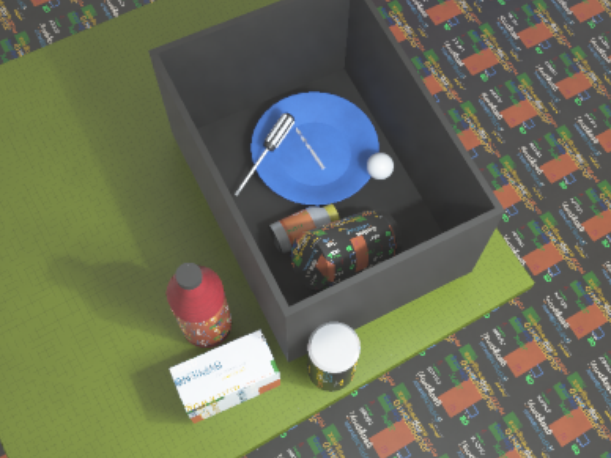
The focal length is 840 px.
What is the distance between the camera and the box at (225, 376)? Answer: 107.8 centimeters.
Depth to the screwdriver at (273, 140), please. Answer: Roughly 124.3 centimeters.
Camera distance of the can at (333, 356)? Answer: 104.5 centimeters or so.
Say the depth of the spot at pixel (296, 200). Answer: 123.1 centimeters from the camera.
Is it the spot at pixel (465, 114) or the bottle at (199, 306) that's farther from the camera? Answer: The more distant is the spot at pixel (465, 114).
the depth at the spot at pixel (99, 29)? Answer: Roughly 137.7 centimeters.
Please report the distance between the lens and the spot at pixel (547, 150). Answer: Approximately 232.6 centimeters.
